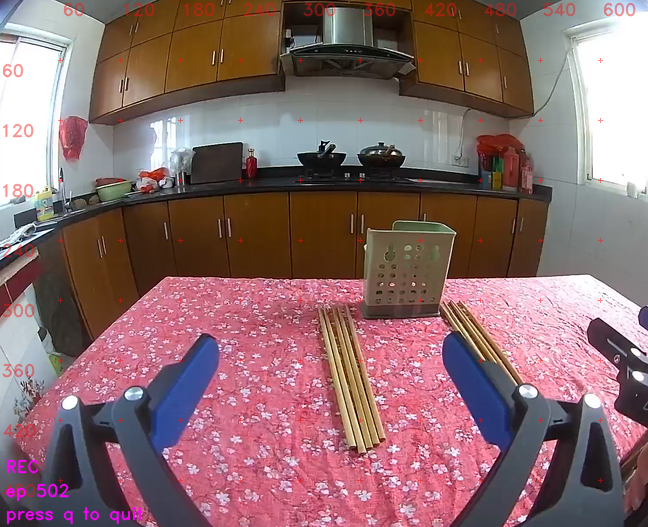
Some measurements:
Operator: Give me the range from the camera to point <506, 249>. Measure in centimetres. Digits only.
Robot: 163
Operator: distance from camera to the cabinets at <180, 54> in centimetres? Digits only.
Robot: 125
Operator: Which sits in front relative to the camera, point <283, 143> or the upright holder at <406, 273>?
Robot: upright holder at <406, 273>
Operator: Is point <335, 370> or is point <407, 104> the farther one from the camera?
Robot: point <407, 104>
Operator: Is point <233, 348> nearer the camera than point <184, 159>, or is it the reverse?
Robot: point <233, 348>
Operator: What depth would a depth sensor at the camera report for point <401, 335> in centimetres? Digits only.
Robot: 37
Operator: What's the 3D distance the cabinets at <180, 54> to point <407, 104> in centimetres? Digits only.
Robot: 177
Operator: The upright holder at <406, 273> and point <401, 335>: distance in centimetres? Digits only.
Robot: 9
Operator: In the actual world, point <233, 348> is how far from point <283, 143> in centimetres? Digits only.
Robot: 185
